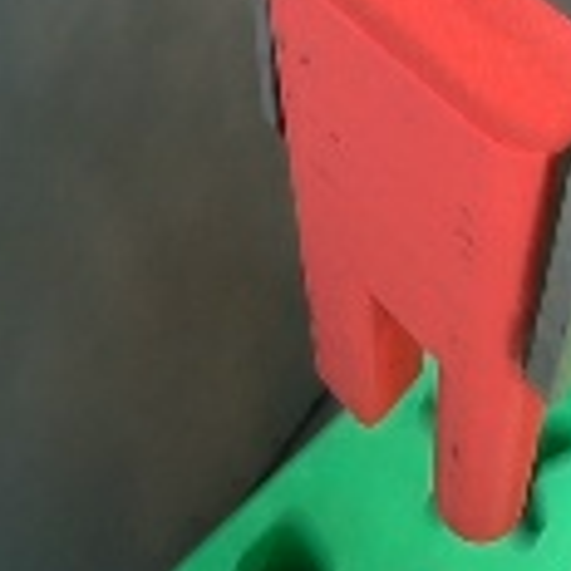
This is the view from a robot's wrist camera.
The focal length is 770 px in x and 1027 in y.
Of the spot at column 460, row 435 and the spot at column 287, row 524, which lies nearer to the camera?
A) the spot at column 287, row 524
B) the spot at column 460, row 435
-> B)
The spot at column 509, row 430 is how far from the camera?
A) 16 cm
B) 30 cm
C) 8 cm
D) 56 cm
-> A)
What's the extra depth of the spot at column 278, row 209 beyond the spot at column 366, row 401?
A) 12 cm
B) 8 cm
-> A)
Distance of the spot at column 95, row 125 from camera < 70 cm?
A) Yes
B) No
-> A)
What depth would a depth sensor at the camera report for the spot at column 253, row 27?
A) 33 cm
B) 15 cm
-> A)
